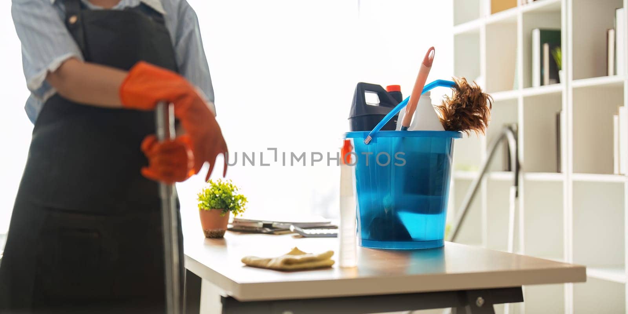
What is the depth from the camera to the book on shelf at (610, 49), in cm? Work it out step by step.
Opposite edges: (611, 28), (610, 75)
Real size parallel to the image plane ≈ 17.3 cm
Apparent size = √((611 - 610)² + (75 - 28)²) = 47 px
Focal length ≈ 600 px
Distance from the camera = focal length × real size / apparent size = 600 × 17.3 / 47 = 220.9 cm
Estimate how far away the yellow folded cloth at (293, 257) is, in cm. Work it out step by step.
Opposite edges: (241, 261), (333, 254)
Real size parallel to the image plane ≈ 15.7 cm
Apparent size = √((333 - 241)² + (261 - 254)²) = 92 px
Distance from the camera = focal length × real size / apparent size = 600 × 15.7 / 92 = 102.4 cm
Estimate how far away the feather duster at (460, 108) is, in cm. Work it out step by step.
Opposite edges: (435, 106), (492, 106)
Real size parallel to the image plane ≈ 13.0 cm
Apparent size = 492 - 435 = 57 px
Distance from the camera = focal length × real size / apparent size = 600 × 13.0 / 57 = 136.8 cm
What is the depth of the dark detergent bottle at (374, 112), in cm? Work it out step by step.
Opposite edges: (351, 100), (401, 101)
Real size parallel to the image plane ≈ 11.7 cm
Apparent size = √((401 - 351)² + (101 - 100)²) = 50 px
Distance from the camera = focal length × real size / apparent size = 600 × 11.7 / 50 = 140.4 cm
